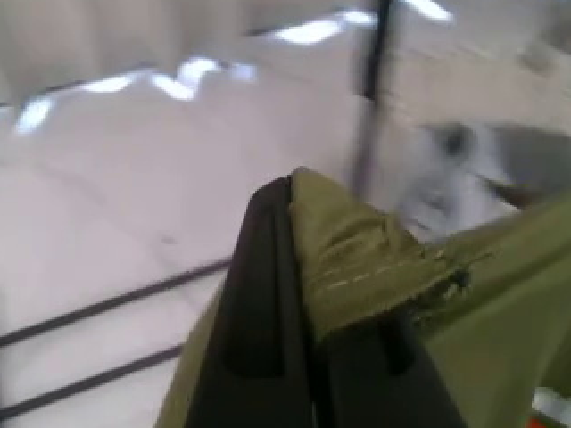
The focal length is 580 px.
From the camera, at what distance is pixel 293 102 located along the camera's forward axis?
147.9 cm

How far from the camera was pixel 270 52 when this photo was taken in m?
1.600

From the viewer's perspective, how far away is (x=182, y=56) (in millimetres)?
1456

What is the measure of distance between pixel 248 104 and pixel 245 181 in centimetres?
26.1

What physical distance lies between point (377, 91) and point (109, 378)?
677 millimetres

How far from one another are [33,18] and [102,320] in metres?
0.722

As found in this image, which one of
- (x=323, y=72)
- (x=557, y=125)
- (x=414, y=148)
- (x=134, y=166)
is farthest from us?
(x=323, y=72)

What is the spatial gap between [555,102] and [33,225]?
1.033m

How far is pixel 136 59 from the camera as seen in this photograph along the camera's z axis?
1475 millimetres

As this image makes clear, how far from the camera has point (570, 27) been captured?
1.596 meters

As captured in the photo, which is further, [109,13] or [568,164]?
[109,13]

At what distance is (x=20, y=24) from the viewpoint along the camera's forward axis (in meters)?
1.282

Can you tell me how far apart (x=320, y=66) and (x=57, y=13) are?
0.678 m

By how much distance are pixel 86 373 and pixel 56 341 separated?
0.304ft

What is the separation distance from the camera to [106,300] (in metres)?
1.111

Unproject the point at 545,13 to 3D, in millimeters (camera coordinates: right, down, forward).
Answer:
(745, -580, 1710)

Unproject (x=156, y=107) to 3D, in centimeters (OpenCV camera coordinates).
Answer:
(-33.1, -27.2, 145.6)

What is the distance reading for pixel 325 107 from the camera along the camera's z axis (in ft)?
4.813

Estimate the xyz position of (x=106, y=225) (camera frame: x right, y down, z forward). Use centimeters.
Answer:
(-38.9, 2.5, 122.9)

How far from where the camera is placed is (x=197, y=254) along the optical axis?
3.906ft

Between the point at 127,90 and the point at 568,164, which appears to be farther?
the point at 127,90

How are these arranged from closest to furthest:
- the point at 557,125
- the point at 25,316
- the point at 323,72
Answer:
1. the point at 557,125
2. the point at 25,316
3. the point at 323,72
